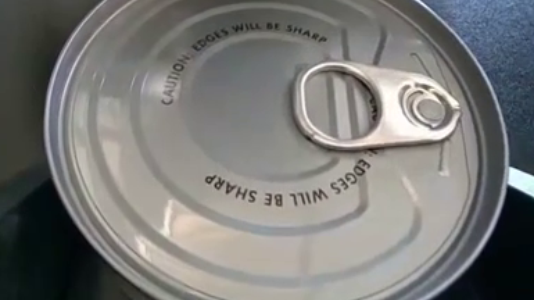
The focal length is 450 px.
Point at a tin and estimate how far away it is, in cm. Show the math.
Location: (279, 135)
Edges: (46, 146), (506, 146)
Span in pixels = 506 - 46 = 460 px
Real span: about 8.4 cm
Depth = focal length * real span / span in pixels = 450 * 8.4 / 460 = 8.2 cm
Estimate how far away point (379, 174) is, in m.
0.081
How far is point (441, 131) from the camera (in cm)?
8.4
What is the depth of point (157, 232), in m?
0.075
